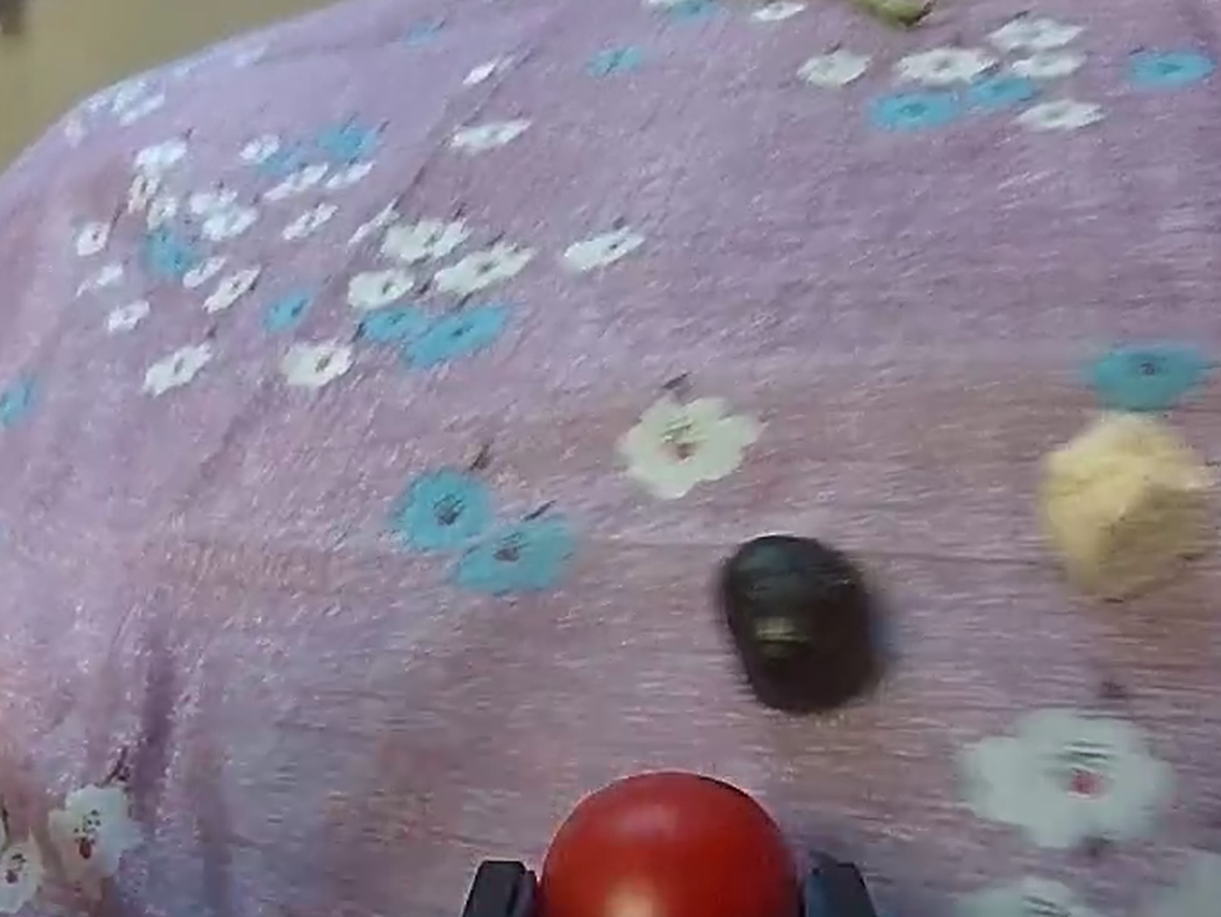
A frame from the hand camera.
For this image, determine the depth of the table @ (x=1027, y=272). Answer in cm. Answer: It's about 22.1 cm away.
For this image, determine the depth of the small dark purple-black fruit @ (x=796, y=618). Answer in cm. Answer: It's about 15.5 cm away.
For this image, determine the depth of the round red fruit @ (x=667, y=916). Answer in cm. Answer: It's about 10.7 cm away.
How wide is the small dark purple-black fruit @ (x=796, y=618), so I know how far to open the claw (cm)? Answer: 2.2 cm
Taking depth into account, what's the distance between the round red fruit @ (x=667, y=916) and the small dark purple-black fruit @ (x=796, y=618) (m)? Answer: Looks like 0.059 m.
